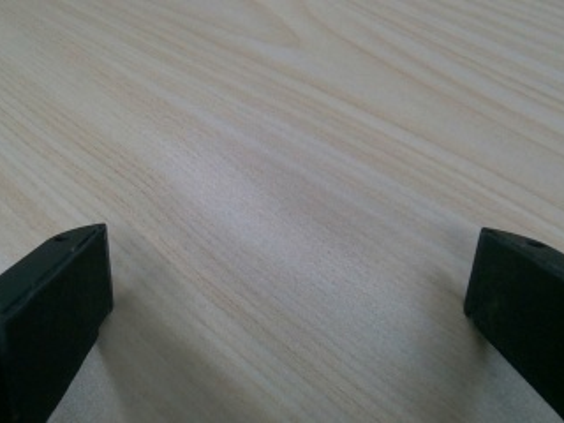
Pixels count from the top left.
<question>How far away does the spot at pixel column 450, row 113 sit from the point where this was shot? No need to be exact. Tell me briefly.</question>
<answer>The spot at pixel column 450, row 113 appears at a camera distance of 13 cm.</answer>
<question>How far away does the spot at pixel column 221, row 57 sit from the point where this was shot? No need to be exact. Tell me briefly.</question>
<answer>The spot at pixel column 221, row 57 appears at a camera distance of 14 cm.</answer>
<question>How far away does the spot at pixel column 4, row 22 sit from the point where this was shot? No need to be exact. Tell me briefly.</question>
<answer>The spot at pixel column 4, row 22 appears at a camera distance of 14 cm.</answer>
